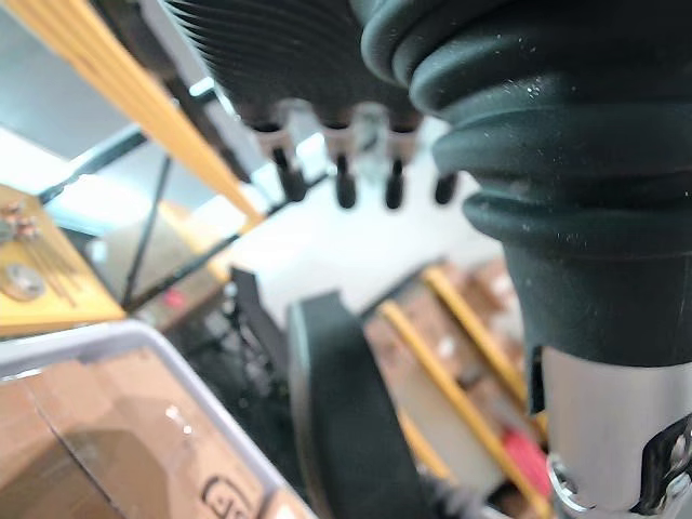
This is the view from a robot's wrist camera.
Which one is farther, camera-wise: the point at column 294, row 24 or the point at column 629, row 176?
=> The point at column 294, row 24
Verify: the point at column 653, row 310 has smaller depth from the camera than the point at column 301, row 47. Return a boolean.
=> True
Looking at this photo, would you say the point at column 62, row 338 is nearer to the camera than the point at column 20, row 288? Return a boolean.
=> True
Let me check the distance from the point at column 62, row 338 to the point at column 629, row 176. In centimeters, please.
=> Approx. 45.9cm
